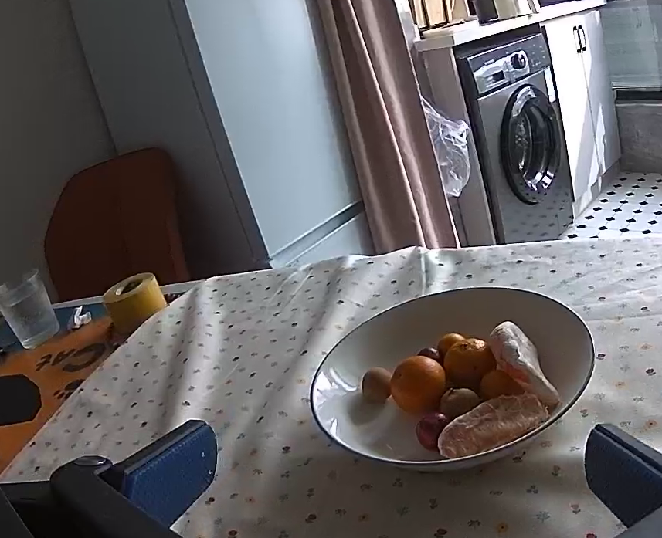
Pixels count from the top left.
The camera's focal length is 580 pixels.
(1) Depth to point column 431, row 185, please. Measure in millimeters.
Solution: 1521
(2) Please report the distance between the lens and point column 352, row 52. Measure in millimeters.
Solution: 1333
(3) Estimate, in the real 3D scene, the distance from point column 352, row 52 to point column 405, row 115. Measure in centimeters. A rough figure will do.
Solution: 22
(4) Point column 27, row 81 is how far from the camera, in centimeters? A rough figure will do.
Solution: 132
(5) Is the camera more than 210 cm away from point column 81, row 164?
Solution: No.
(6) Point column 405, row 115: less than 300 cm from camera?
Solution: Yes.
